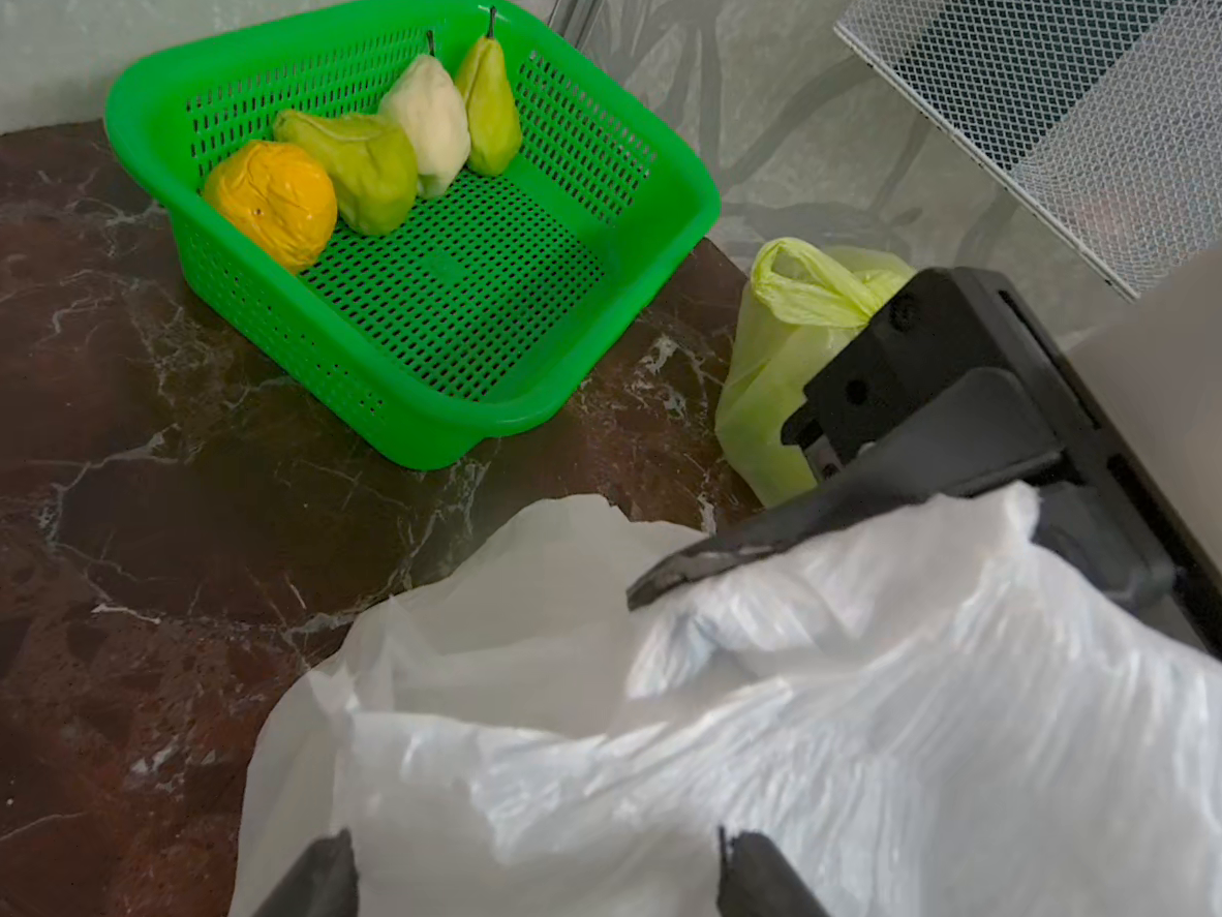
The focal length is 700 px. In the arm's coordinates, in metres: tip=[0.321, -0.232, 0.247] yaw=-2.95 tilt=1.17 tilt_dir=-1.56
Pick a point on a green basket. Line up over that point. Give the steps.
Green basket: pixel (444, 332)
Where the gripper would land: (533, 874)
Error right in the picture ≈ 0.023 m, after correcting for the viewing angle (in raw pixels, the point is left of the landing spot)
Error up in the picture ≈ 0.342 m
Picture right, in the arm's axes = (cos(yaw), sin(yaw)) = (cos(-2.95), sin(-2.95)) = (-0.982, -0.190)
Picture up, in the arm's axes = (-sin(yaw), cos(yaw)) = (0.190, -0.982)
Move = error right × picture right + error up × picture up = 0.023 × (-0.982, -0.190) + 0.342 × (0.190, -0.982) = (0.042, -0.340) m
Target = tip + move = (0.321, -0.232) + (0.042, -0.340) = (0.363, -0.572) m
Distance to move = √(0.042² + (-0.340)²) = 0.343 m
Lined up before moving (within 0.02 m)? 0.343 ≥ 0.02, so no
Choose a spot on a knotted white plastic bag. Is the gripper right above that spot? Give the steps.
Knotted white plastic bag: pixel (1015, 780)
Where the gripper would land: (533, 874)
Error right in the picture ≈ 0.063 m
Error up in the picture ≈ 0.010 m
Picture right, in the arm's axes = (cos(yaw), sin(yaw)) = (cos(-2.95), sin(-2.95)) = (-0.982, -0.190)
Picture up, in the arm's axes = (-sin(yaw), cos(yaw)) = (0.190, -0.982)
Move = error right × picture right + error up × picture up = 0.063 × (-0.982, -0.190) + 0.010 × (0.190, -0.982) = (-0.060, -0.022) m
Target = tip + move = (0.321, -0.232) + (-0.060, -0.022) = (0.261, -0.254) m
Distance to move = √((-0.060)² + (-0.022)²) = 0.064 m
Lined up (within 0.02 m)? 0.064 ≥ 0.02, so no
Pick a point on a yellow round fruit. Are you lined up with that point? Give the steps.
Yellow round fruit: pixel (271, 193)
Where the gripper would land: (533, 874)
Error right in the picture ≈ -0.095 m
Error up in the picture ≈ 0.336 m
Picture right, in the arm's axes = (cos(yaw), sin(yaw)) = (cos(-2.95), sin(-2.95)) = (-0.982, -0.190)
Picture up, in the arm's axes = (-sin(yaw), cos(yaw)) = (0.190, -0.982)
Move = error right × picture right + error up × picture up = -0.095 × (-0.982, -0.190) + 0.336 × (0.190, -0.982) = (0.157, -0.312) m
Target = tip + move = (0.321, -0.232) + (0.157, -0.312) = (0.478, -0.544) m
Distance to move = √(0.157² + (-0.312)²) = 0.349 m
Lined up (within 0.02 m)? 0.349 ≥ 0.02, so no
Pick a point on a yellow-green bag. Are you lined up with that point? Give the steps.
Yellow-green bag: pixel (816, 293)
Where the gripper would land: (533, 874)
Error right in the picture ≈ 0.224 m
Error up in the picture ≈ 0.330 m
Picture right, in the arm's axes = (cos(yaw), sin(yaw)) = (cos(-2.95), sin(-2.95)) = (-0.982, -0.190)
Picture up, in the arm's axes = (-sin(yaw), cos(yaw)) = (0.190, -0.982)
Move = error right × picture right + error up × picture up = 0.224 × (-0.982, -0.190) + 0.330 × (0.190, -0.982) = (-0.157, -0.367) m
Target = tip + move = (0.321, -0.232) + (-0.157, -0.367) = (0.164, -0.599) m
Distance to move = √((-0.157)² + (-0.367)²) = 0.399 m
Lined up (within 0.02 m)? 0.399 ≥ 0.02, so no
